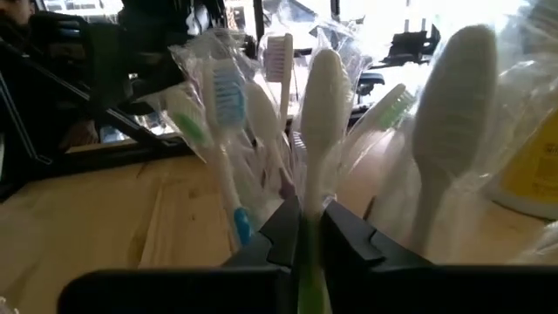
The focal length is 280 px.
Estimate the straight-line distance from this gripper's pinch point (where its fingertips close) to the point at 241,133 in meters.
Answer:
0.047

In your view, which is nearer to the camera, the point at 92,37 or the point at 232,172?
the point at 232,172

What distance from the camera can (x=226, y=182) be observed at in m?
0.124

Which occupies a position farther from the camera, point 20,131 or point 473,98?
point 20,131

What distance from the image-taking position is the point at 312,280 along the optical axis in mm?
93

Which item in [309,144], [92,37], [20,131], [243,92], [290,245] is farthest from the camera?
[20,131]

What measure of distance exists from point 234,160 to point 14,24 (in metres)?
0.541

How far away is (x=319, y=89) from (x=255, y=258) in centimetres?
5.6

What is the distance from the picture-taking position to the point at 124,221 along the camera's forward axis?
34.3cm

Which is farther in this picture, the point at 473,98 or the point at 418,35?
the point at 418,35

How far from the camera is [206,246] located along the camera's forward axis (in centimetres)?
29.1

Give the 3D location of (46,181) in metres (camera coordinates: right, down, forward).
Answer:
(-0.398, 0.042, 0.467)

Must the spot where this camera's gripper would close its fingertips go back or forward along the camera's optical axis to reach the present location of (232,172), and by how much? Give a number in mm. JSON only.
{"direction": "forward", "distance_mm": 19}

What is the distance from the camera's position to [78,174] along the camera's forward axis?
19.11 inches

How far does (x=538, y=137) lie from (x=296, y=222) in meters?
0.316

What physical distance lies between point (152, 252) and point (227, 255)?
8.0 cm

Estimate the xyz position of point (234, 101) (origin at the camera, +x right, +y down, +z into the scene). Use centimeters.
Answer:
(-2.2, -2.4, 12.4)

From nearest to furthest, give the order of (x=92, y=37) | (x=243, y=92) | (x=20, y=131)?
(x=243, y=92)
(x=92, y=37)
(x=20, y=131)

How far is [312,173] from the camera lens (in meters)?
0.095

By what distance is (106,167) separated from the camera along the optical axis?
1.654ft

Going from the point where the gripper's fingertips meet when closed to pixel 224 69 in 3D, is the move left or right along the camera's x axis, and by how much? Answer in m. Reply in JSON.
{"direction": "left", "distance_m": 0.037}

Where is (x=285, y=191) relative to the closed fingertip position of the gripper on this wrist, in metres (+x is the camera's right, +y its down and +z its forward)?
(-0.010, -0.002, 0.029)

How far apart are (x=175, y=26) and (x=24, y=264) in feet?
0.925

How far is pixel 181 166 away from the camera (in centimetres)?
48.8

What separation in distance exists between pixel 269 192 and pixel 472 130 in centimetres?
8.7

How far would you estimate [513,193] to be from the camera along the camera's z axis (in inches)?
12.08

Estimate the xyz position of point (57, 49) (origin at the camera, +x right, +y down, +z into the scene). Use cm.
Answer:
(-19.8, -9.4, 24.4)
